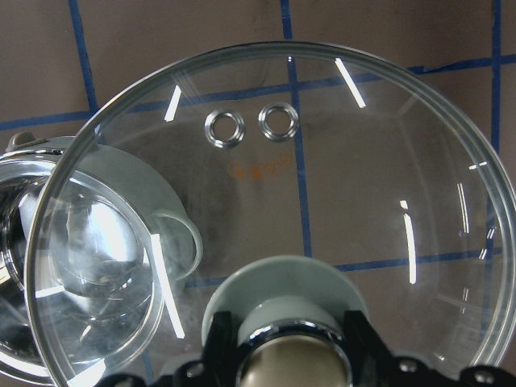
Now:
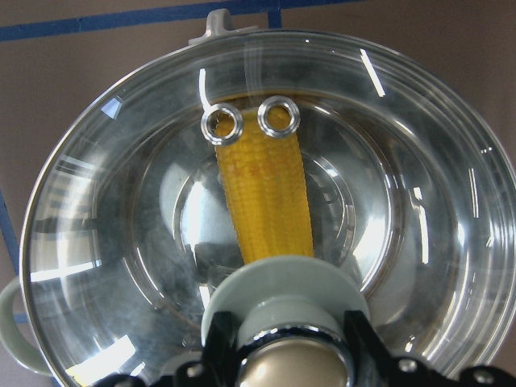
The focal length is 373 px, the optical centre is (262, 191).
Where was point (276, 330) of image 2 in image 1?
moved
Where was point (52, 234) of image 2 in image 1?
out of view
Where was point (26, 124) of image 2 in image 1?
out of view
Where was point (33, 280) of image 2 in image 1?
out of view
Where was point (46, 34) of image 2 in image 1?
out of view
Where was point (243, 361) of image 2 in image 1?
moved
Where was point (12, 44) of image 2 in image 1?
out of view
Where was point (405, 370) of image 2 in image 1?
on the gripper
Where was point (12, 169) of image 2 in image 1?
out of view
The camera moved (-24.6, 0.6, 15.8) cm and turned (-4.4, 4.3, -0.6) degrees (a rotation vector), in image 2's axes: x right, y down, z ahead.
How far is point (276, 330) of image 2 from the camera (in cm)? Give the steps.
Match in image 1: it moved, so can't triangulate
Depth by eye ≈ 13.1 cm
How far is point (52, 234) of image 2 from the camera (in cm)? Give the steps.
Match in image 1: out of view, so can't triangulate
Depth by eye ≈ 17.2 cm
